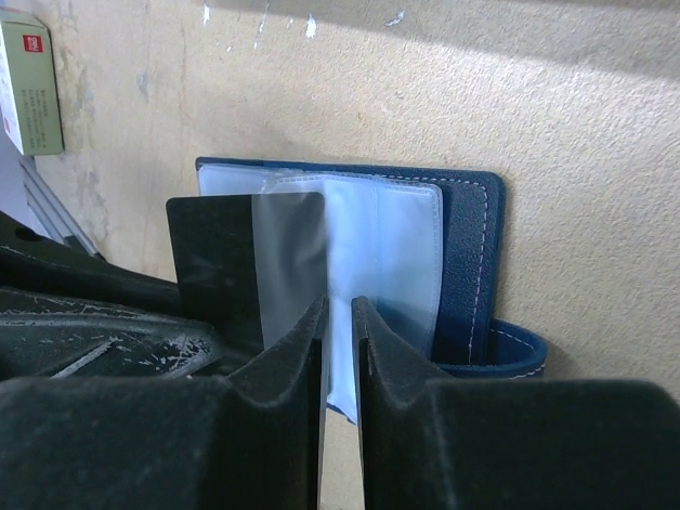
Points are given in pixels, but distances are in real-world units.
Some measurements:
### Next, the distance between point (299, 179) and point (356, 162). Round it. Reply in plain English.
Somewhere around 0.02m.

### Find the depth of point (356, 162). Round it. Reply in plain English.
It's roughly 0.14m from the lens.

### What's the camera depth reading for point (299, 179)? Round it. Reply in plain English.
Point (299, 179) sits about 0.15m away.

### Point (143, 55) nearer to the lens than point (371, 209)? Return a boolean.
False

